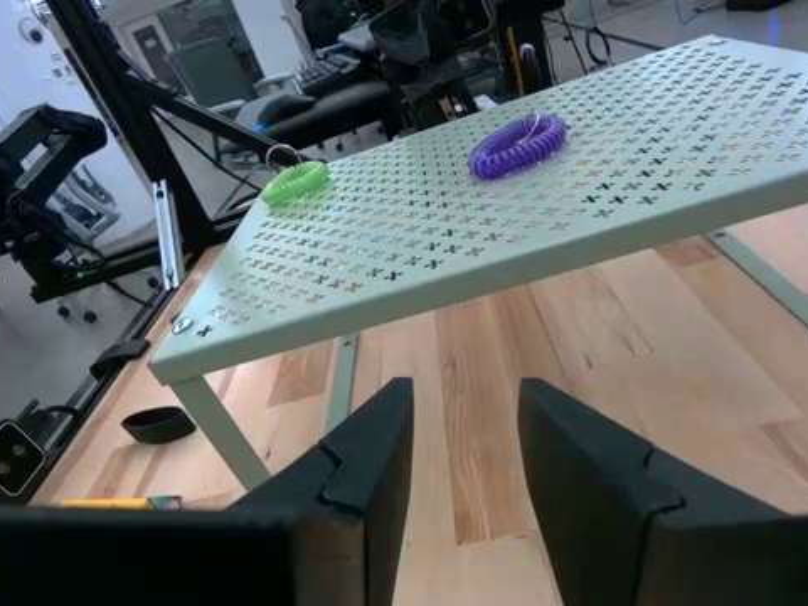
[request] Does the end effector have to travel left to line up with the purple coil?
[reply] No.
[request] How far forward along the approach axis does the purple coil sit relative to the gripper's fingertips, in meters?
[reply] Estimated 0.183 m.
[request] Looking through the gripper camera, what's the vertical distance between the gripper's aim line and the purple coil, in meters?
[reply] Target offset 0.037 m up.
